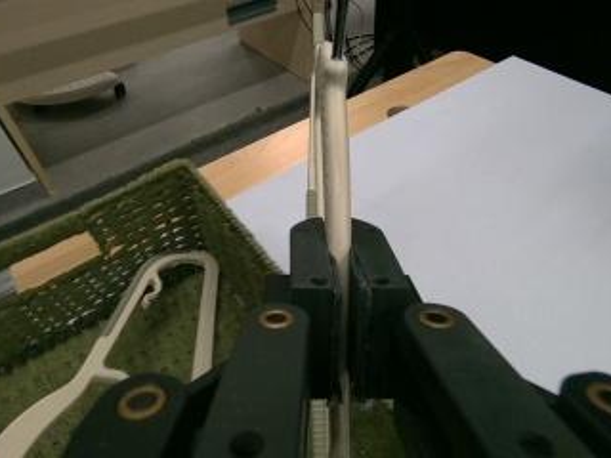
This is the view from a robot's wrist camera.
What distance is point (x=147, y=224) from the camera at?
13.5 inches.
What's the depth to point (x=33, y=176)?
51.1 inches.
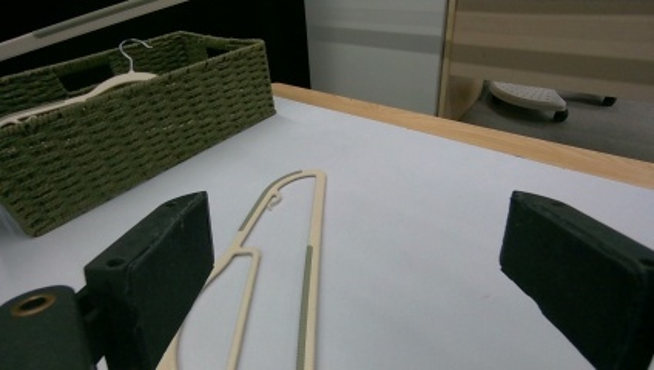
What distance is point (x=199, y=144) from the camera at?
19.1 inches.
What's the depth to point (x=130, y=124)?
16.1 inches.
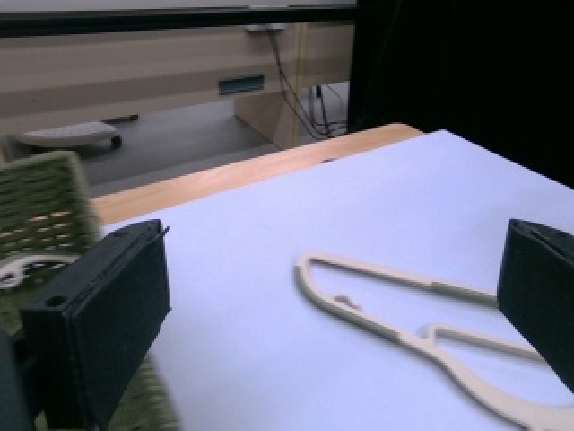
What distance is point (x=286, y=291) from the camera at?
14.7 inches.
What's the depth to point (x=332, y=250)?
16.8 inches.
